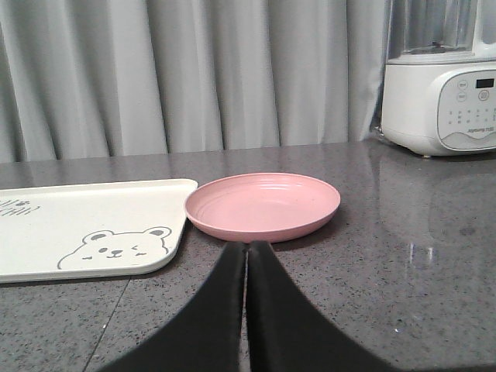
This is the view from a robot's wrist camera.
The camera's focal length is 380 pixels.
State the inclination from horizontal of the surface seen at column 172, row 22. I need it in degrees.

around 90°

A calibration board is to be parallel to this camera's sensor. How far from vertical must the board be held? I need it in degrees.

around 19°

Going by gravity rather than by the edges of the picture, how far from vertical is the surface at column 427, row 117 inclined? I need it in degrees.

around 3°

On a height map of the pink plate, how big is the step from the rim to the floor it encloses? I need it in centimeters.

around 2cm

